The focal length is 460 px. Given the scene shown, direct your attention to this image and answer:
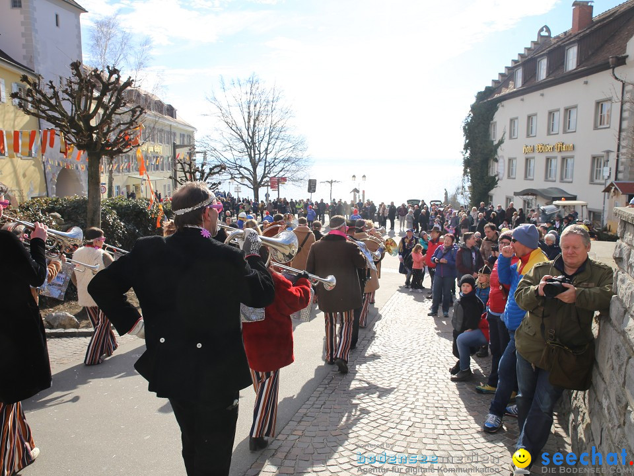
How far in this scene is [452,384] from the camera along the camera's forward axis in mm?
5549

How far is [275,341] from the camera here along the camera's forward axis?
3.96 meters

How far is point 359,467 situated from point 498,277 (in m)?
2.65

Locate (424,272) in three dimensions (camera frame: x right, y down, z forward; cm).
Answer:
(312, 99, 1342)

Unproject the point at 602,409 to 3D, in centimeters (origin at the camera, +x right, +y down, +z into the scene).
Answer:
(195, 117, 319)

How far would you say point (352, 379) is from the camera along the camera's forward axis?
576 centimetres

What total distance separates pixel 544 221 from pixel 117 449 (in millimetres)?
19436

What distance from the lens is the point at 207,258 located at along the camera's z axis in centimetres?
249

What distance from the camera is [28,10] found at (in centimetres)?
2610

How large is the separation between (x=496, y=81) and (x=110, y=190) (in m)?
30.2

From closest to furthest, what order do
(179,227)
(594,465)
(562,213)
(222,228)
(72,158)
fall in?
(179,227)
(594,465)
(222,228)
(562,213)
(72,158)

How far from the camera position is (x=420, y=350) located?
6.96 metres

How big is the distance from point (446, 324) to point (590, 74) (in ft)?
78.3

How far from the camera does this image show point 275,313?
393cm

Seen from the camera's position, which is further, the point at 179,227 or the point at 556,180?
the point at 556,180

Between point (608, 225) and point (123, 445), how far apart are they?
24784 millimetres

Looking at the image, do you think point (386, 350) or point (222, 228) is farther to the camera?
point (386, 350)

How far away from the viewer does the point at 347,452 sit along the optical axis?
398 cm

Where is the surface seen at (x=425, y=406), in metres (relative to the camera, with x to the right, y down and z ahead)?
(1.14, 1.78, 4.88)

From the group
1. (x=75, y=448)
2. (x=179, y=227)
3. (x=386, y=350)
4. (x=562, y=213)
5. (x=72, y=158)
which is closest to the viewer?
(x=179, y=227)

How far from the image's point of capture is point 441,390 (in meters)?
5.35

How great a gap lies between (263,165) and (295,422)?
39.2 m

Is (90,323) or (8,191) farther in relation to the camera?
(90,323)
